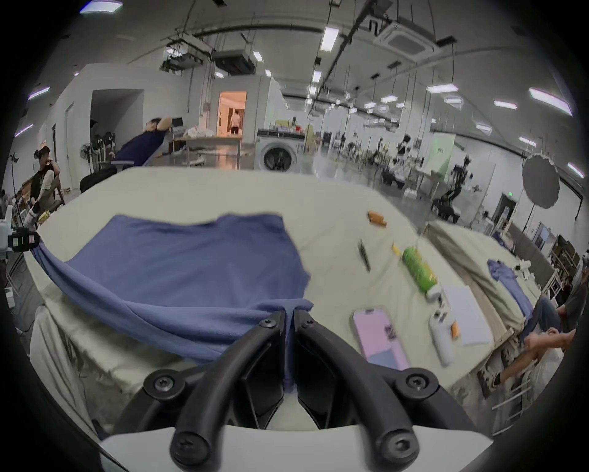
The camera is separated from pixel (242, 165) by 3.77 meters.
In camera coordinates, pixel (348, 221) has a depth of 0.62 meters.
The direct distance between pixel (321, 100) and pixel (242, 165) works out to 5.54 meters.
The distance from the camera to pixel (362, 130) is 6.41 meters.
